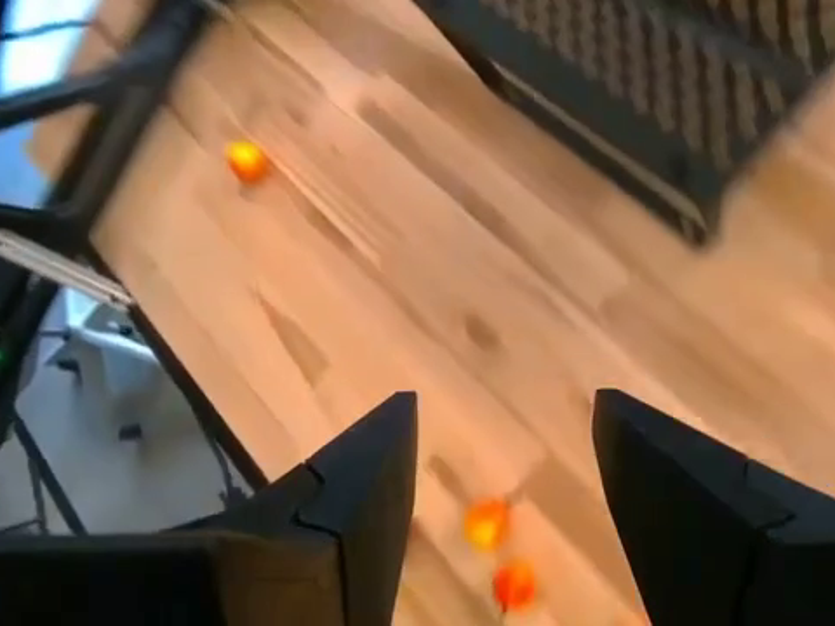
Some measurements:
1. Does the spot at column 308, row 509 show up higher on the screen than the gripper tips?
no
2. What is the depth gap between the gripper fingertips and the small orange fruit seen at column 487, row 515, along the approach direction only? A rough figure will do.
24 cm
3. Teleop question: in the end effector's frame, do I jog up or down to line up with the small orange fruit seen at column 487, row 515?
down
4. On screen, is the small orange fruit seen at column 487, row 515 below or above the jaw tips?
below
